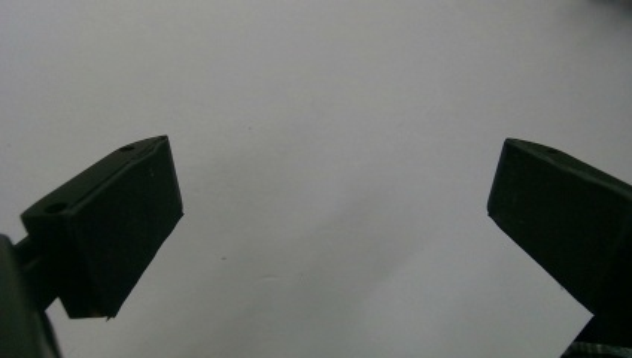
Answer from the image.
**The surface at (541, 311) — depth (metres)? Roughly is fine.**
0.16 m

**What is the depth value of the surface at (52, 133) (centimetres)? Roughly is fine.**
20 cm

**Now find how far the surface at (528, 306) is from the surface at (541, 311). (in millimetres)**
7 mm

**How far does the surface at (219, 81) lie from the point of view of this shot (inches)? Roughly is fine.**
9 in

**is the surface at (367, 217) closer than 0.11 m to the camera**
no

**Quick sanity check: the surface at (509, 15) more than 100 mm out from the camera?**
yes

